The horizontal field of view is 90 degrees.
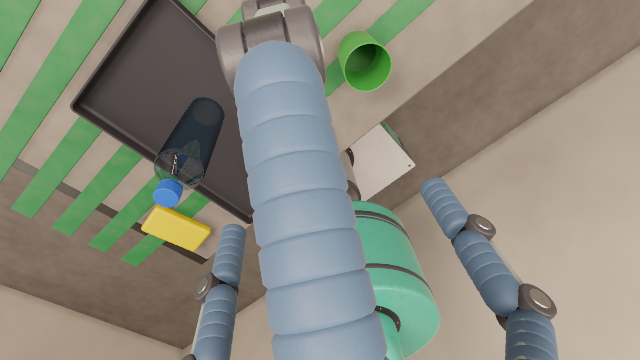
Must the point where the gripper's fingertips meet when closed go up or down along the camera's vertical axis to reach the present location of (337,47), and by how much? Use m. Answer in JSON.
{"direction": "up", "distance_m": 0.227}

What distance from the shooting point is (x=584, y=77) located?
4.887 feet

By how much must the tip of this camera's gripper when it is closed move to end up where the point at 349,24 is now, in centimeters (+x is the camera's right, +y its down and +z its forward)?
(5.1, -25.8, 37.7)

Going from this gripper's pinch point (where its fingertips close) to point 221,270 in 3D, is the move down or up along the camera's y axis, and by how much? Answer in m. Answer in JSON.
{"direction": "down", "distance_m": 0.057}

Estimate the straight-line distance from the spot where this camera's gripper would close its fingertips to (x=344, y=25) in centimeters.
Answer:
45.8

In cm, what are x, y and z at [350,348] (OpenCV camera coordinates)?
(0.4, 2.1, 3.9)

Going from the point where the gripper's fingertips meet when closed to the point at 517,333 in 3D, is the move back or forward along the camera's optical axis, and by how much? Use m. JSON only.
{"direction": "back", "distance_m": 0.061}

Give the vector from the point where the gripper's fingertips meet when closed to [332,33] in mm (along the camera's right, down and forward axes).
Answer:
(22, -246, 383)

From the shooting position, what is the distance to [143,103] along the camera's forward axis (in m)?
0.599

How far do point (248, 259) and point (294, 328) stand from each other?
2.099 metres

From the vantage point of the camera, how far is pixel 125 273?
79.32 inches

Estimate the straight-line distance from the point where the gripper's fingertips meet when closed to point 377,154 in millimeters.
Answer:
1116

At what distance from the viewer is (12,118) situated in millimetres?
597

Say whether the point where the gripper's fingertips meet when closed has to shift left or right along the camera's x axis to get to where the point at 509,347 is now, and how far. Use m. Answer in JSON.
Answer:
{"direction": "right", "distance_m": 0.068}

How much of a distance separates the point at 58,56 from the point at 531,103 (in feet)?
5.847

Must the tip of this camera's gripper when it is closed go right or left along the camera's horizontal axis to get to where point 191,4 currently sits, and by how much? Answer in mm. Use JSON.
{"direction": "left", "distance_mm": 206}

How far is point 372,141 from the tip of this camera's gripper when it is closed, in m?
1.080

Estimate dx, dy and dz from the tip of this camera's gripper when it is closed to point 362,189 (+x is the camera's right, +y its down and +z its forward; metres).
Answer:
(0.181, 0.051, 1.186)

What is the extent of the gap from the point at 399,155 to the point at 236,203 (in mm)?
746

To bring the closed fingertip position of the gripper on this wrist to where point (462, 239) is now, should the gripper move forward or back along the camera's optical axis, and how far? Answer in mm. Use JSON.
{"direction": "back", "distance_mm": 23}
